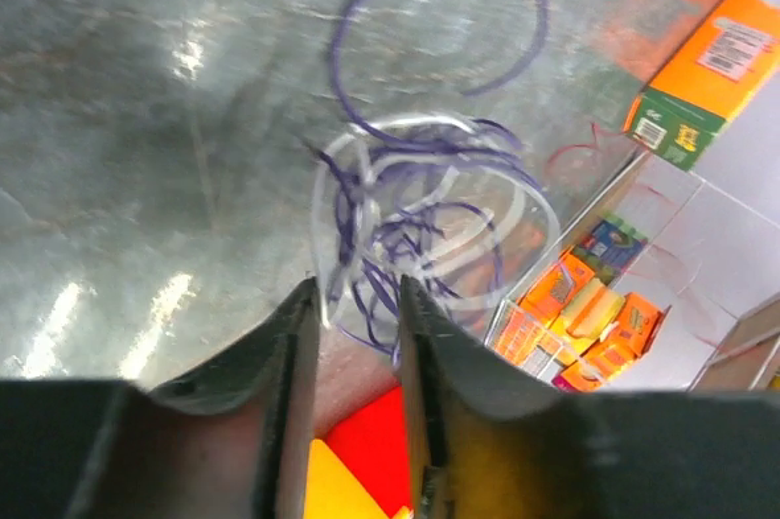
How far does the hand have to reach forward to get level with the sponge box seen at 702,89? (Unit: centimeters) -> It's 27.3 cm.
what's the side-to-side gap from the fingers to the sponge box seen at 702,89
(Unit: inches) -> That's 11.1 in to the right.
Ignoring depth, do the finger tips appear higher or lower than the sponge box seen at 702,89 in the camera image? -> In the camera image, the finger tips appear lower than the sponge box seen at 702,89.
